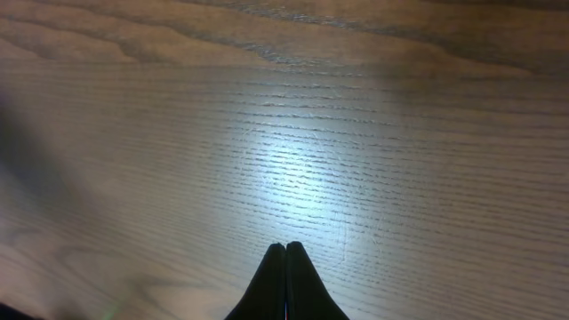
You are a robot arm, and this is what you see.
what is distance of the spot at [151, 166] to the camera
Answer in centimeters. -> 20.9 cm
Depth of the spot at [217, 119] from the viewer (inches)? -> 6.8 in
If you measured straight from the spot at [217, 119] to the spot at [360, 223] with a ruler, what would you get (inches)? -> 4.1 in
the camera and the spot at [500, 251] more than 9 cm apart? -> yes
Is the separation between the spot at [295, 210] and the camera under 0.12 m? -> no
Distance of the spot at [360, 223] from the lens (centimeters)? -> 16.7 cm
